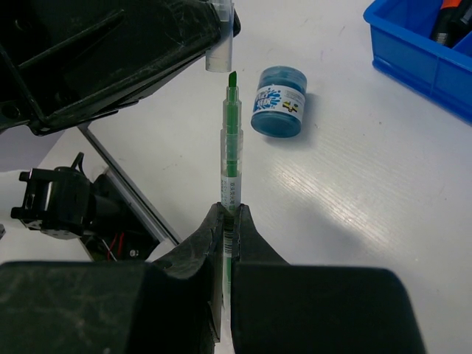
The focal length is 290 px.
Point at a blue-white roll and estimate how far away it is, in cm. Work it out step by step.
Pixel: (279, 101)
Opposite edges: (273, 136), (286, 67)
Size in pixels = √((286 - 273)² + (136 - 67)²) = 70 px
Actual size ≈ 8.8 cm
Distance = focal length · actual size / size in pixels = 290 · 8.8 / 70 = 36.5 cm
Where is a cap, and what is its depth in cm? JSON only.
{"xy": [219, 58], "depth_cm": 10.7}
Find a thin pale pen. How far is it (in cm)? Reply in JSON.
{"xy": [231, 155], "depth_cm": 12.8}
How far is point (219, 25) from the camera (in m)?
0.100
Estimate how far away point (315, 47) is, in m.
0.420
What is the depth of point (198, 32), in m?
0.098
